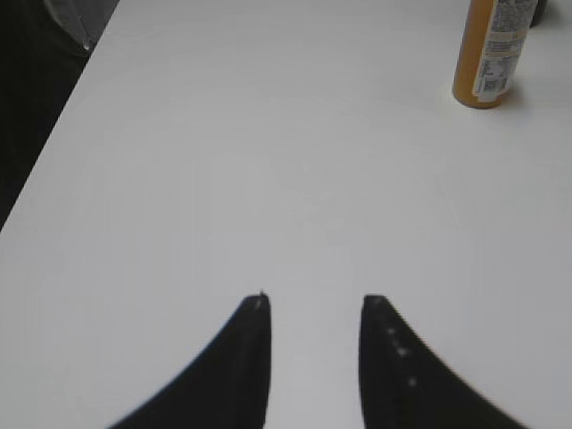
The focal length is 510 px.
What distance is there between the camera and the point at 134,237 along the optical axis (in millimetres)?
450

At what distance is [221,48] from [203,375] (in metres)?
0.59

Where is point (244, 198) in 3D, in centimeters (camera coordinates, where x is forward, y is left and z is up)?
(46.3, 3.8, 1.5)

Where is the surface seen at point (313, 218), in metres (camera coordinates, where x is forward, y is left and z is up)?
(0.439, -0.024, -0.003)

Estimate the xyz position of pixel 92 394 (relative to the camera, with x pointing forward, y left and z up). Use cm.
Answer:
(36.6, 13.4, -12.5)

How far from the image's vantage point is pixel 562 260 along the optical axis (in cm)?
38.5

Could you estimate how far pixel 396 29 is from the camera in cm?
60.4

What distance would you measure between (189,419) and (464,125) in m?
0.47

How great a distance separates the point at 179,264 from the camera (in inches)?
16.76

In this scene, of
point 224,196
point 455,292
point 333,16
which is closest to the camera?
point 455,292

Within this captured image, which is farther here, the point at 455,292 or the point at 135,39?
the point at 135,39

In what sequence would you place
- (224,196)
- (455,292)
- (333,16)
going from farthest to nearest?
1. (333,16)
2. (224,196)
3. (455,292)

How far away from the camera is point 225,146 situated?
510 mm

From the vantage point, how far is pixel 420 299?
37.9 cm

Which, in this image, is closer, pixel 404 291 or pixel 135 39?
pixel 404 291

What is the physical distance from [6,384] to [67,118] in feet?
0.98

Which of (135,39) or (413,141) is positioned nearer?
(413,141)

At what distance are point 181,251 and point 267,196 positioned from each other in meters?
0.09

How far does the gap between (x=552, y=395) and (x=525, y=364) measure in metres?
0.02

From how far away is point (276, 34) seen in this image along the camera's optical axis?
2.058 ft

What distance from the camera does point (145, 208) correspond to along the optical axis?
469 mm

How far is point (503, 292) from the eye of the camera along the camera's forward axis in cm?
37.5

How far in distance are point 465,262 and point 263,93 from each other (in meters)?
0.29
